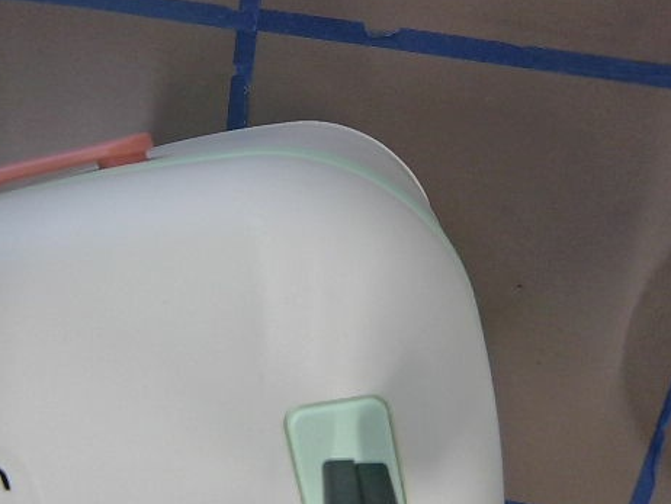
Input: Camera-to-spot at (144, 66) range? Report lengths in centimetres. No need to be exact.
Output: Approx. 32 cm
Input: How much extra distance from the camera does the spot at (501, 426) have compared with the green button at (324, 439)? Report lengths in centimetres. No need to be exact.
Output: Approx. 20 cm
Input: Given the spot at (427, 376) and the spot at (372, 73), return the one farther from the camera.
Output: The spot at (372, 73)
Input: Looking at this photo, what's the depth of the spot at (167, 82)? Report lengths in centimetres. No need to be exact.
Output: Approx. 33 cm
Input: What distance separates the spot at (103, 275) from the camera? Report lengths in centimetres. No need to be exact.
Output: Approx. 16 cm
